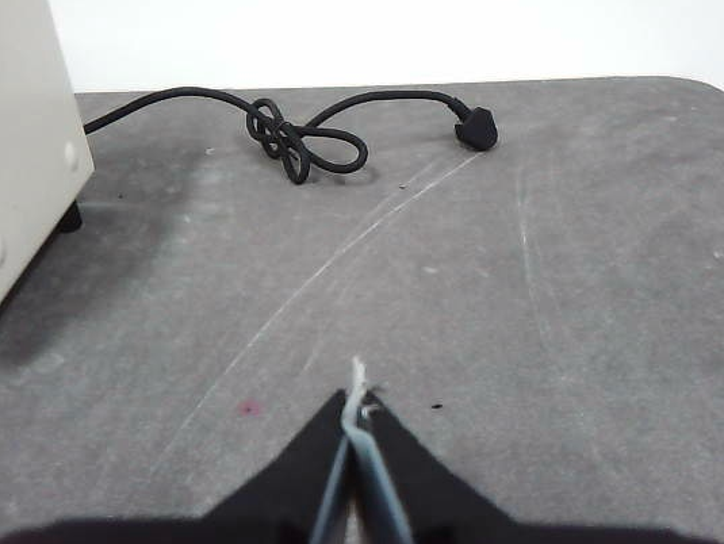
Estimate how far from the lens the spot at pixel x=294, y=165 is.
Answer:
50.8 centimetres
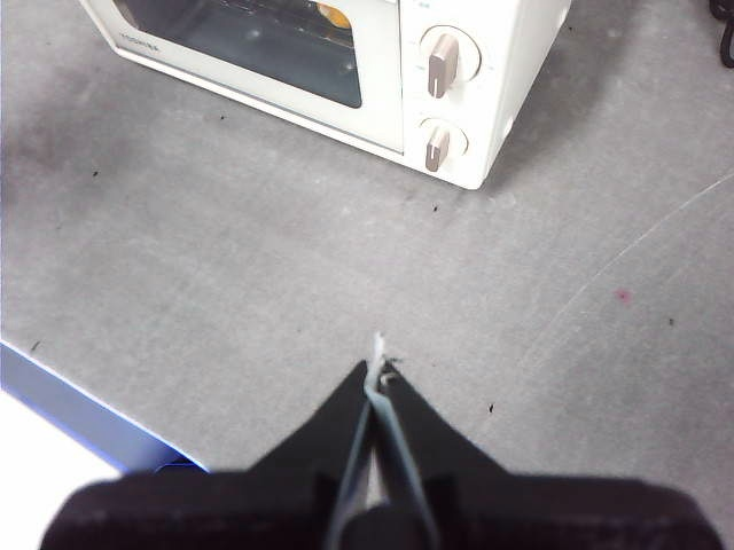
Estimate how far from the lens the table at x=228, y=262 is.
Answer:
42.5 centimetres
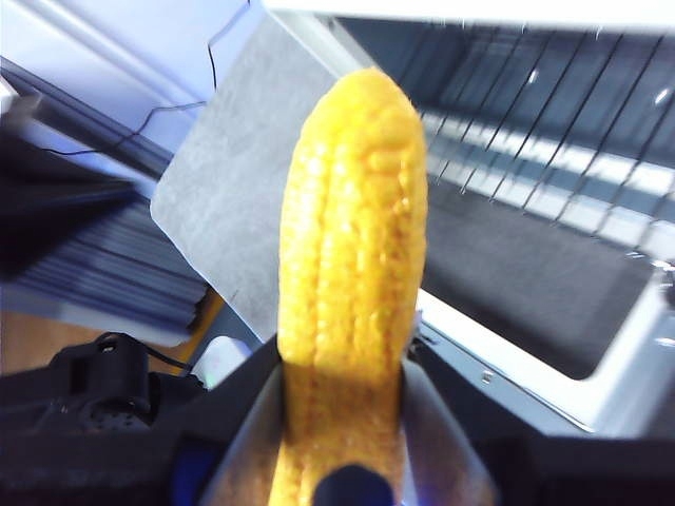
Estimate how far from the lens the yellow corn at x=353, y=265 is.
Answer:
10.1 centimetres
